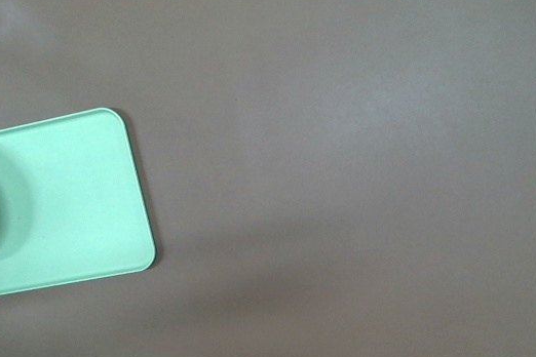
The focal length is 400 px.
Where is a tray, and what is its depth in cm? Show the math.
Pixel: (58, 175)
Edges: (30, 124), (58, 284)
Apparent span = sqrt((58 - 30)^2 + (284 - 124)^2) = 162 px
Actual span ≈ 26.7 cm
Depth = focal length * actual span / apparent span = 400 * 26.7 / 162 = 65.9 cm
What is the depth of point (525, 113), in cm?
56.9
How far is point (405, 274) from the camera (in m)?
0.628
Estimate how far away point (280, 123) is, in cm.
60.2
